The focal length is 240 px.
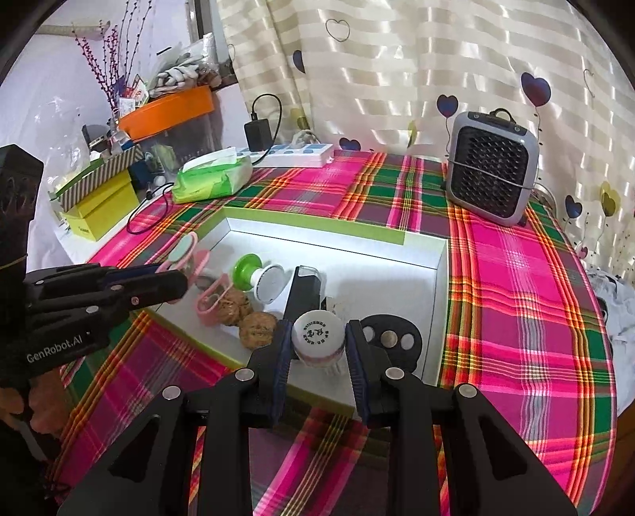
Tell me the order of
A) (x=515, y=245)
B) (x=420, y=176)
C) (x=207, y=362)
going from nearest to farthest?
(x=207, y=362) < (x=515, y=245) < (x=420, y=176)

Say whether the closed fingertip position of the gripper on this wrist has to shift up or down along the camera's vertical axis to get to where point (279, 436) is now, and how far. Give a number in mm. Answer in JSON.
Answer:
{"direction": "down", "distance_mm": 70}

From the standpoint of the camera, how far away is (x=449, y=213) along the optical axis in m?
0.28

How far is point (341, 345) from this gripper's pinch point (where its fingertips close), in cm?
1.9

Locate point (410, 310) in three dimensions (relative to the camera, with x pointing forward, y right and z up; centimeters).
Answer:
(18.1, 7.4, -3.5)

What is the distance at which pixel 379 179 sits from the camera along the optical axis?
36.4 centimetres

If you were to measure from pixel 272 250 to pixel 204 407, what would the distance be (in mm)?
198

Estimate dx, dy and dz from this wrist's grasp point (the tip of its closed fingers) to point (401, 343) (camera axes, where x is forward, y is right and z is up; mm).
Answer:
(11, 51, -11)

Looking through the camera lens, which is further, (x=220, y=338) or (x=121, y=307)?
(x=220, y=338)

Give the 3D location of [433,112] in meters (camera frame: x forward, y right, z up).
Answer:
(0.339, 0.210, 0.277)

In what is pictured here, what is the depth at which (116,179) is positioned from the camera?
1.202 feet

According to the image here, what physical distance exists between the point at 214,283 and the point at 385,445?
18.3 cm

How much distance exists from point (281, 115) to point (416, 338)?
0.52 metres

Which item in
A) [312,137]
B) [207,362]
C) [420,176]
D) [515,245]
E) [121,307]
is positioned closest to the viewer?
[121,307]

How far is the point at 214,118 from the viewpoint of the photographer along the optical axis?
1.790ft

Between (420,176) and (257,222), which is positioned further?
(420,176)

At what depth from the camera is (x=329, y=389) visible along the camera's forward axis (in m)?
0.14

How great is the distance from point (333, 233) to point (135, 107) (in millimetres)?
577

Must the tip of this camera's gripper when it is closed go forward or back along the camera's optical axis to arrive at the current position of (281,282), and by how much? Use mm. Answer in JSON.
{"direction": "forward", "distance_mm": 76}

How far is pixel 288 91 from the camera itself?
417 mm

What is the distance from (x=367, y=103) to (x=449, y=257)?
35.0 cm

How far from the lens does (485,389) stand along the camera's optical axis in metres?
0.12

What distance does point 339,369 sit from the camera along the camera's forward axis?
0.15m

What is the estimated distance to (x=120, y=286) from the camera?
102 millimetres

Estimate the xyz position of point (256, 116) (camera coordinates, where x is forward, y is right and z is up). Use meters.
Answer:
(0.436, -0.126, 0.317)

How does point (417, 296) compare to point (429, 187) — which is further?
point (429, 187)

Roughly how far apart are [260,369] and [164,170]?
0.62 m
